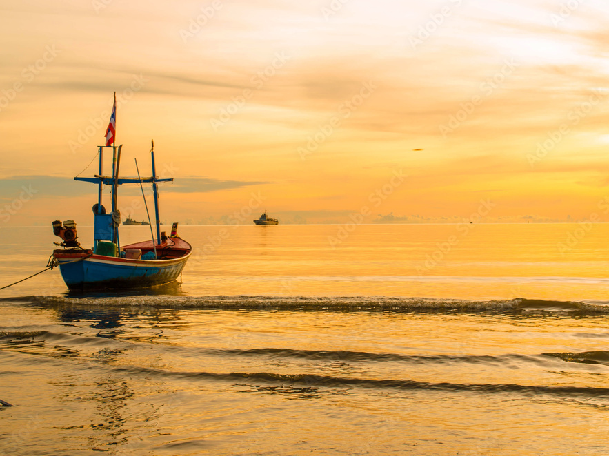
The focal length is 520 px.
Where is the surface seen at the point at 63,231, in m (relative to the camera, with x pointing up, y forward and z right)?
(-0.17, 26.33, -12.32)

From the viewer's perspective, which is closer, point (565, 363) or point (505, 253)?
point (565, 363)

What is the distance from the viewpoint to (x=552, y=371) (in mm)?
13261

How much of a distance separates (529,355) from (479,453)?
301 inches

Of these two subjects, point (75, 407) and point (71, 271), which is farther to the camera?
point (71, 271)

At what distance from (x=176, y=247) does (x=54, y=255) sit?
11.5 m

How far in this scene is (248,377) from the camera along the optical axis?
1251 centimetres

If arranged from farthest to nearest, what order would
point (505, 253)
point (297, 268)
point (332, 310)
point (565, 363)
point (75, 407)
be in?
point (505, 253) → point (297, 268) → point (332, 310) → point (565, 363) → point (75, 407)

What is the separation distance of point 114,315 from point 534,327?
17.4 m

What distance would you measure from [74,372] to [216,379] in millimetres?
3552

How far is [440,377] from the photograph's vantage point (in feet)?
41.1

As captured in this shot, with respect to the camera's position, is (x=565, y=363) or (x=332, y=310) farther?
(x=332, y=310)

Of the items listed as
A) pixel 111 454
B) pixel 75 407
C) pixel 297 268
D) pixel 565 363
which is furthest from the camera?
pixel 297 268

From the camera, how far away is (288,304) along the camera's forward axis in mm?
26049

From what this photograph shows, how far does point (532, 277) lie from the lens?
128ft

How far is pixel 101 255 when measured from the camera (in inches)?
1079

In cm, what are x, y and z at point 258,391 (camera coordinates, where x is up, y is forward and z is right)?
(-359, 1138, -100)

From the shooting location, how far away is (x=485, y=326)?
20458 millimetres

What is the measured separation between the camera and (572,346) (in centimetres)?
1653

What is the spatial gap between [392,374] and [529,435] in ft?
13.6

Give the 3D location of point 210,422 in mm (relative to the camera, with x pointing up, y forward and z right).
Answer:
(-3540, 9415, -1717)

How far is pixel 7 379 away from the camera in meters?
11.9

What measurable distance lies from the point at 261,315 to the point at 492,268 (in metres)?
29.8
